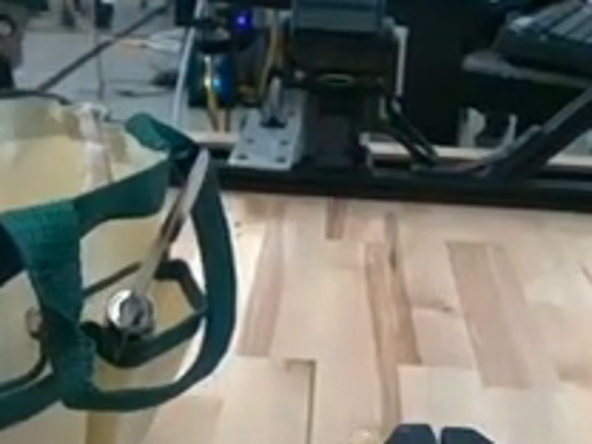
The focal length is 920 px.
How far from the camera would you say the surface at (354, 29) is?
About 72.3 cm.
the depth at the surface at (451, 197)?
About 72.0 cm.
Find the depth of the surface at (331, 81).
About 74.3 cm.
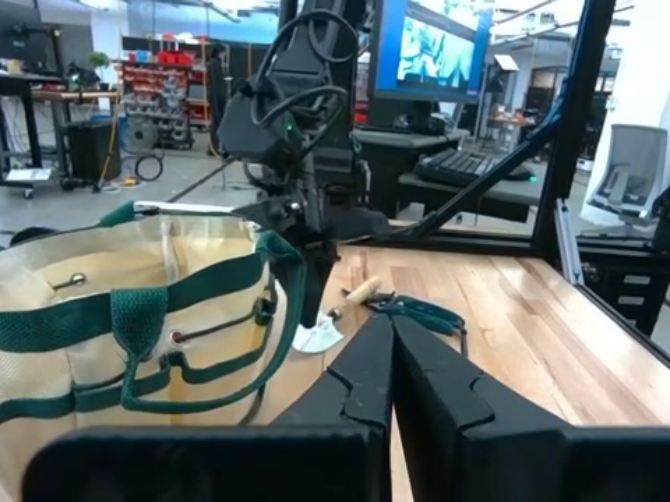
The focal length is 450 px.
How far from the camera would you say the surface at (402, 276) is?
About 61.9 cm.
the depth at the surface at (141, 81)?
About 390.8 cm.
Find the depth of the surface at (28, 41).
About 318.3 cm.
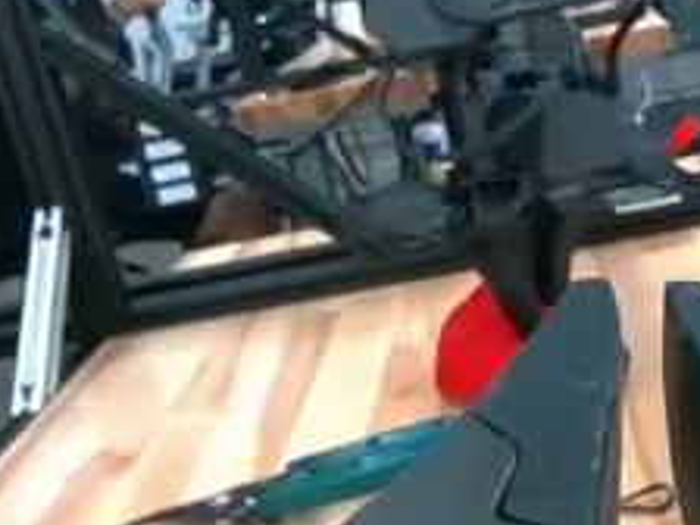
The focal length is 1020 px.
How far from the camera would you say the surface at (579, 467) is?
About 6.6 cm.
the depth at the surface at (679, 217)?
About 71.6 cm.
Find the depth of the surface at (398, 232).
About 76.5 cm.
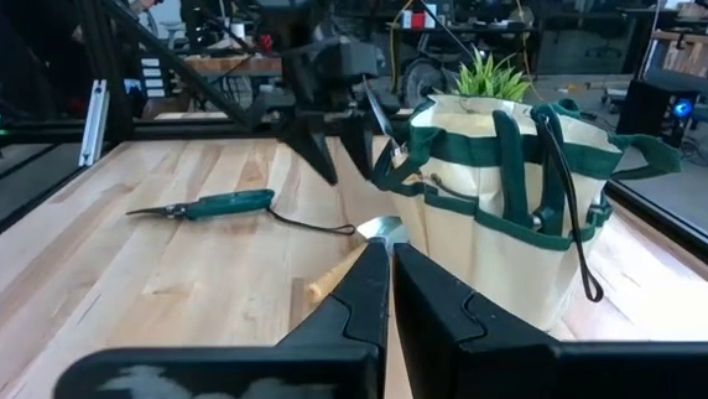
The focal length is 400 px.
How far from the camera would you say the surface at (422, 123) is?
About 32.0 cm.
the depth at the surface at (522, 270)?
About 26.3 cm.
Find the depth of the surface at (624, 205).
About 49.2 cm.
